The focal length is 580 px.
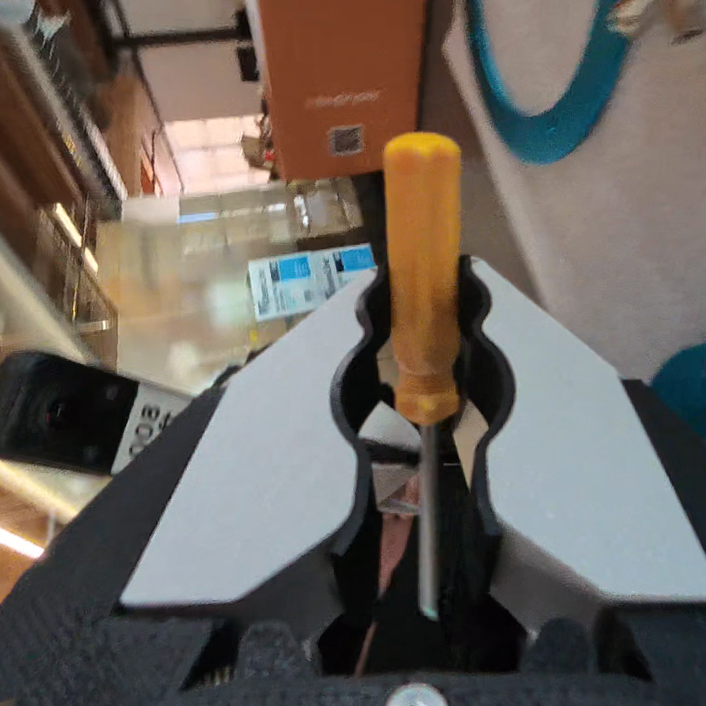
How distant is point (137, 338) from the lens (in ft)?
9.940

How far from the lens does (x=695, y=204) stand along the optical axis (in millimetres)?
115

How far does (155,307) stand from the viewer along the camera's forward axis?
3.129m

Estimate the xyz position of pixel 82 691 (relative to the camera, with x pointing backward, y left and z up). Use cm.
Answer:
(-6.2, 2.5, -3.3)

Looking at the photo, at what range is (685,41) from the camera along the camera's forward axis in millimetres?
105

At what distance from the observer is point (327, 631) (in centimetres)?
21.3

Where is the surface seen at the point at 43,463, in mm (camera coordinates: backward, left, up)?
(-251, 119, -43)

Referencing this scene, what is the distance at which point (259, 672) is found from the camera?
0.060 m

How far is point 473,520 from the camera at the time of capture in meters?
0.077

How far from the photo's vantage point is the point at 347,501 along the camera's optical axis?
0.077m

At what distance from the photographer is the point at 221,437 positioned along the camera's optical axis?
89 mm
